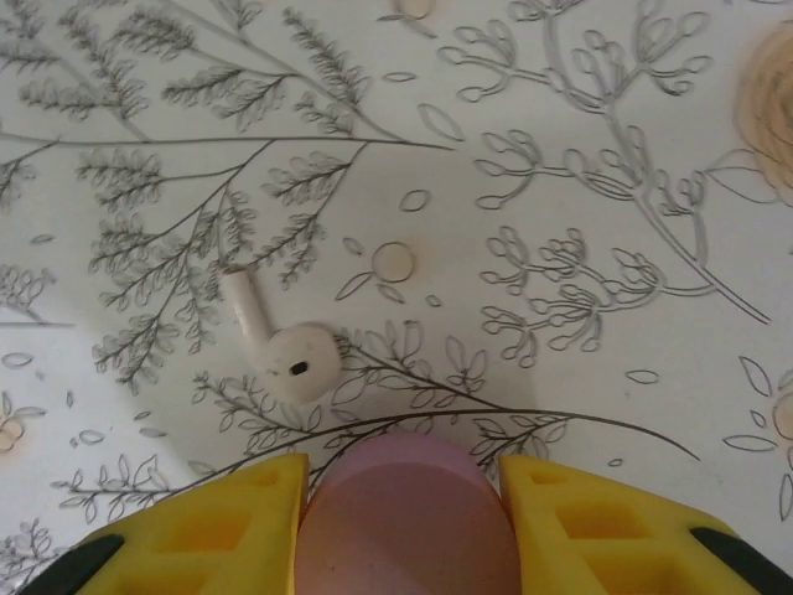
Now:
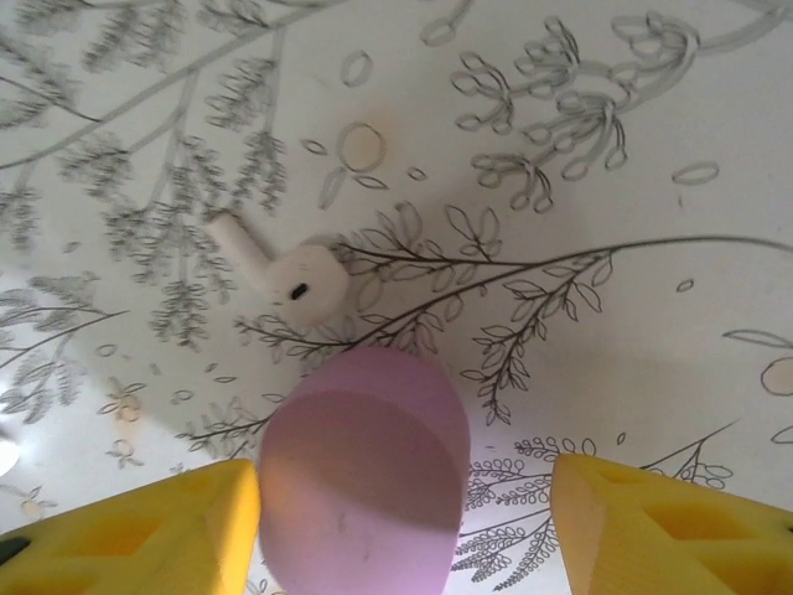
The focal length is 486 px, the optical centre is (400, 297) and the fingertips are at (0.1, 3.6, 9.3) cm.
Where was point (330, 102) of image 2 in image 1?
[382, 216]
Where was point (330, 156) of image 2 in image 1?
[363, 259]
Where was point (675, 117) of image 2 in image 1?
[638, 329]
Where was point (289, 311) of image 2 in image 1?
[284, 384]
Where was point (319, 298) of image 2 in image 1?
[313, 380]
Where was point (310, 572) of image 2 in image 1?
out of view
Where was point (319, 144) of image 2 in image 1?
[358, 245]
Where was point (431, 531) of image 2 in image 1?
out of view
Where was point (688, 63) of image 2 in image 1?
[655, 295]
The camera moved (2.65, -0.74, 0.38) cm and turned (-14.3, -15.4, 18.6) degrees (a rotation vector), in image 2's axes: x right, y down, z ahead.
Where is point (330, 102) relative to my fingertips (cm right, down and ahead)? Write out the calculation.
Same point in image 1: (382, 216)
Lens distortion: small
With the camera's turn undone = (382, 216) rotated by (14.3, 15.4, -18.6) degrees = (468, 71)
Parallax in x = 468 - 330 = 138 px
Pixels from centre = 468 - 400 = 68 px
Depth = (focal length * move right - pixels from centre * move ahead) / parallax = (486 * 2.65 - 68 * 0.38) / 138 = (1287.9 - 25.84) / 138 = 1262.06 / 138 = 9.1 cm
Right of the camera = (x - centre x) * depth / focal length = (330 - 400) * 9.1 / 486 = -1.3 cm
Down from the camera = (y - centre y) * depth / focal length = (102 - 297) * 9.1 / 486 = -3.7 cm
From the fingertips = (right, down, depth) - fingertips = (-1.3, -3.7, 9.1) - (0.1, 3.6, 9.3) = (-1.4, -7.3, -0.2) cm
Between the fingers? no
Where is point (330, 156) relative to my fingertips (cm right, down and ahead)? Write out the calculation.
Same point in image 1: (363, 259)
Lens distortion: small
With the camera's turn undone = (363, 259) rotated by (14.3, 15.4, -18.6) degrees = (463, 125)
Parallax in x = 463 - 330 = 133 px
Pixels from centre = 463 - 400 = 63 px
Depth = (focal length * move right - pixels from centre * move ahead) / parallax = (486 * 2.65 - 63 * 0.38) / 133 = (1287.9 - 23.94) / 133 = 1263.96 / 133 = 9.5 cm
Right of the camera = (x - centre x) * depth / focal length = (330 - 400) * 9.5 / 486 = -1.4 cm
Down from the camera = (y - centre y) * depth / focal length = (156 - 297) * 9.5 / 486 = -2.8 cm
From the fingertips = (right, down, depth) - fingertips = (-1.4, -2.8, 9.5) - (0.1, 3.6, 9.3) = (-1.5, -6.4, 0.2) cm
Between the fingers? no
